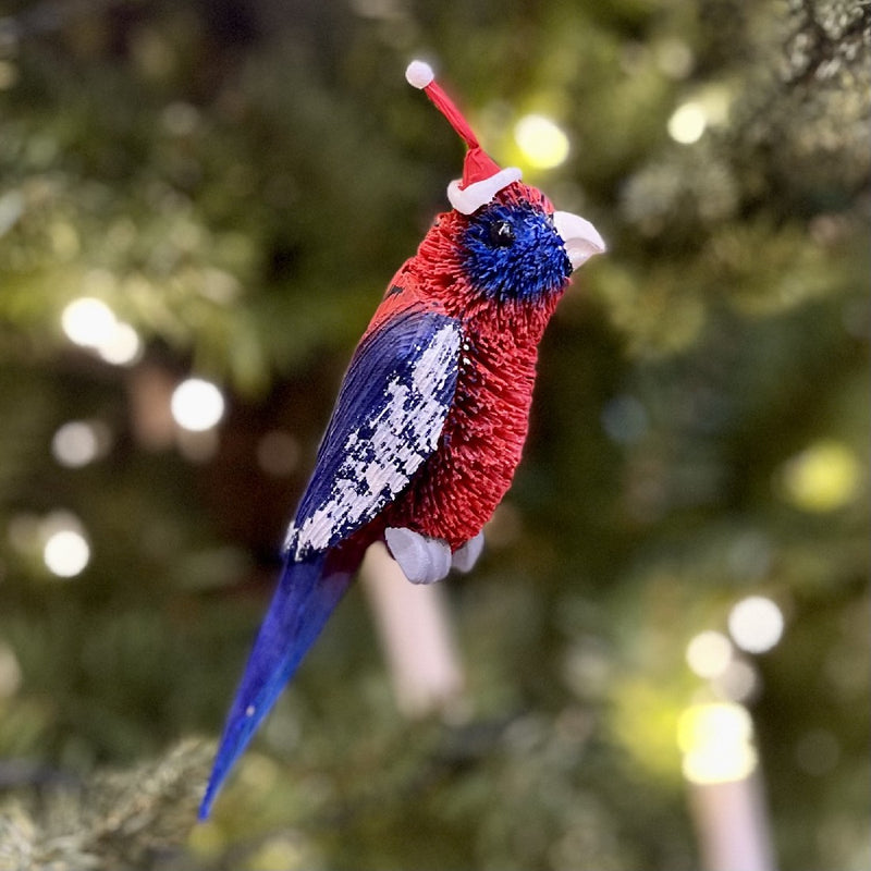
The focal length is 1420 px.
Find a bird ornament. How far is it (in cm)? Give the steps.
Position in the image: (422, 409)
Endpoints: (205, 818), (531, 186)
Size in pixels = √((531 - 205)² + (818 - 186)²) = 711 px
Real size ≈ 15.3 cm
Distance from the camera = focal length × real size / size in pixels = 1420 × 15.3 / 711 = 30.6 cm
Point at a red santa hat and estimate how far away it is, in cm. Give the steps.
Position in the image: (476, 157)
Endpoints: (418, 61), (489, 201)
Size in pixels = √((489 - 418)² + (201 - 61)²) = 157 px
Real size ≈ 3.3 cm
Distance from the camera = focal length × real size / size in pixels = 1420 × 3.3 / 157 = 29.8 cm
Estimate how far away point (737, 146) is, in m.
0.387
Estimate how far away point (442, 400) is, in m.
0.294
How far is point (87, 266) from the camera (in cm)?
41.1
